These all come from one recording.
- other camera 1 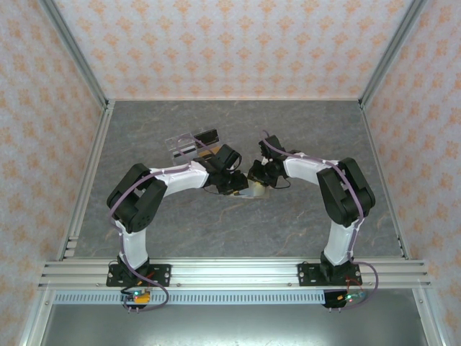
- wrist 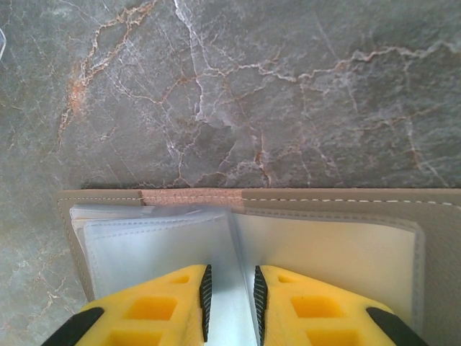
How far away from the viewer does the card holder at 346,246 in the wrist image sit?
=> 7.6 cm.
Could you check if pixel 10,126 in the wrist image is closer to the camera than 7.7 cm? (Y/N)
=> N.
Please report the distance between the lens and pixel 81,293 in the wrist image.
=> 16.8 cm.
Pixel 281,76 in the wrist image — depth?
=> 7.4 cm.
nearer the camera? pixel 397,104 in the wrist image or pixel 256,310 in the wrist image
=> Pixel 397,104 in the wrist image.
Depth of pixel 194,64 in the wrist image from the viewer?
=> 8.5 cm.
